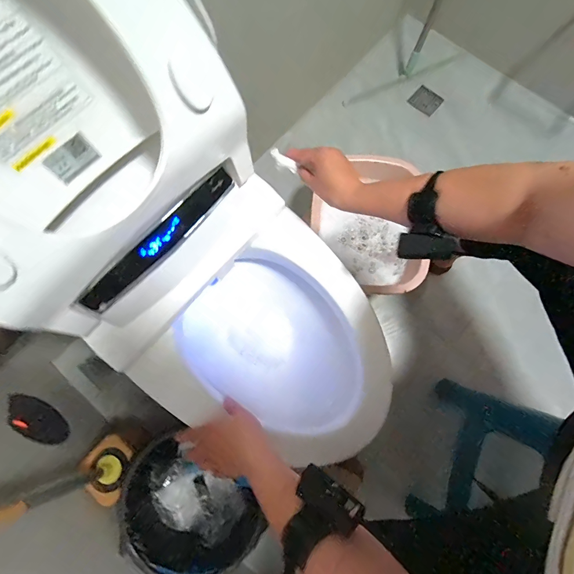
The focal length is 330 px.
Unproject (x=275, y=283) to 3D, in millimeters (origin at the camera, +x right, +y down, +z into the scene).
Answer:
(-25, -8, 686)

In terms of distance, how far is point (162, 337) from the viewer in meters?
0.583

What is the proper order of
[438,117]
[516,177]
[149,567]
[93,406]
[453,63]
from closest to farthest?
[516,177] < [149,567] < [93,406] < [438,117] < [453,63]

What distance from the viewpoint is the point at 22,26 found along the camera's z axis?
33.0 centimetres

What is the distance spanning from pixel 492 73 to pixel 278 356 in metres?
1.340

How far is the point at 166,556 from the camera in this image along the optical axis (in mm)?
585

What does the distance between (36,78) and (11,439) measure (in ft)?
1.960

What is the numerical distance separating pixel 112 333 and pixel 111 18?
410 millimetres

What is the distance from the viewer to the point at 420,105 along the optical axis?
123.4 centimetres

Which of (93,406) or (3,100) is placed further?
(93,406)

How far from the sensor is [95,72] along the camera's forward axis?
1.277ft

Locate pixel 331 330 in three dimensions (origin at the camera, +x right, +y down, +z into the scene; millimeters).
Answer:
(89, 87, 659)

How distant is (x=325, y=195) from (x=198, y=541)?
0.679 meters

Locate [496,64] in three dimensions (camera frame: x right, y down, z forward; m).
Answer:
(0.778, -0.828, 1.234)

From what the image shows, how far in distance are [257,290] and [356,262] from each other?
0.965ft

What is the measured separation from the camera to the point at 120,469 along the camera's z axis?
0.643 meters

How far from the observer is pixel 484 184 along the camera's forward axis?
367 mm

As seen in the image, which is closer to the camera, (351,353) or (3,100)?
(3,100)

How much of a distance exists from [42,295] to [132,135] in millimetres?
239

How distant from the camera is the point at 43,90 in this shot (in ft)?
1.201

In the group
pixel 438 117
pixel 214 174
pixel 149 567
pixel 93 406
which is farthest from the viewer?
pixel 438 117

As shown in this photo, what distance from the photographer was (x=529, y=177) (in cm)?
33.2

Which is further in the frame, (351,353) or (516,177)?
(351,353)
